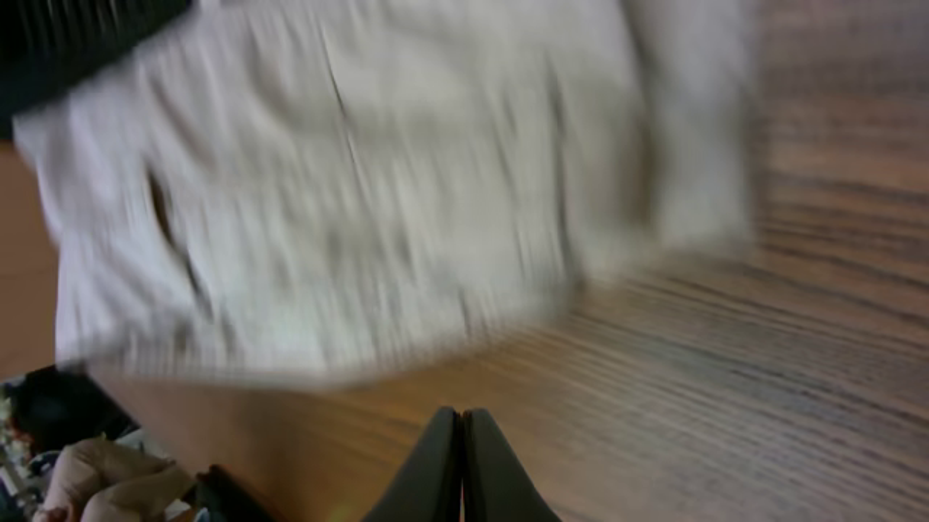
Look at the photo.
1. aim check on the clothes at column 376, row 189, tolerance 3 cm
No.
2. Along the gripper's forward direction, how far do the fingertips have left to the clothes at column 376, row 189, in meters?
0.161
